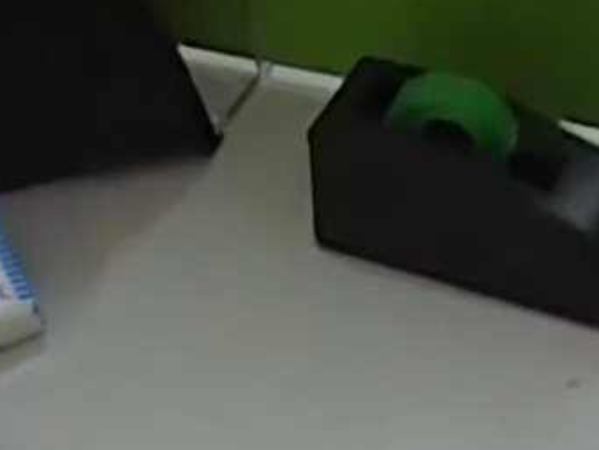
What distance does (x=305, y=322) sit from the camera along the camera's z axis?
60.2cm

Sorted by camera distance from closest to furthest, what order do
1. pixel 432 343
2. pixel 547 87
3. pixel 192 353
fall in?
pixel 547 87, pixel 432 343, pixel 192 353

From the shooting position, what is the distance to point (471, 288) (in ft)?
1.800

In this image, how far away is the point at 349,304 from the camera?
0.581 metres

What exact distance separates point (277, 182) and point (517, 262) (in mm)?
117

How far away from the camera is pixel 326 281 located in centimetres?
58.1

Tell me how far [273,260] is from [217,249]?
3.8 centimetres

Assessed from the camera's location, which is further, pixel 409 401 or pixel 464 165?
pixel 409 401

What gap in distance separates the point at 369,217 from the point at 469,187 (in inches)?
1.98

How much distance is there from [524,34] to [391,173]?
0.117 m

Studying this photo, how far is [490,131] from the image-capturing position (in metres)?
0.570

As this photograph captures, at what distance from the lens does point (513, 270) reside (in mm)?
530

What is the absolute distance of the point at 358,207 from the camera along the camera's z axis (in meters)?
0.540

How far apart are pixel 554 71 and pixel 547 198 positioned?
58 mm

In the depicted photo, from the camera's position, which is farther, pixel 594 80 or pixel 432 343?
pixel 432 343

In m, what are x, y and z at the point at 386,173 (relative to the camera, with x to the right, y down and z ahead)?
(0.036, -0.021, 0.523)

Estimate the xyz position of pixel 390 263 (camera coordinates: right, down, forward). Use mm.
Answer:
(40, 17, 560)

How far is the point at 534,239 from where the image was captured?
0.519 m

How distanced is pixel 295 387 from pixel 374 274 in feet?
0.310

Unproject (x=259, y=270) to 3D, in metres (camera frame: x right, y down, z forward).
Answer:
(-0.019, 0.022, 0.601)

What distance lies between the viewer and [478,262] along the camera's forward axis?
0.535 m

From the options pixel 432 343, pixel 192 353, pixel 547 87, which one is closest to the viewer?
pixel 547 87

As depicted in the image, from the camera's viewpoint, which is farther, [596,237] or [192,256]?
[192,256]
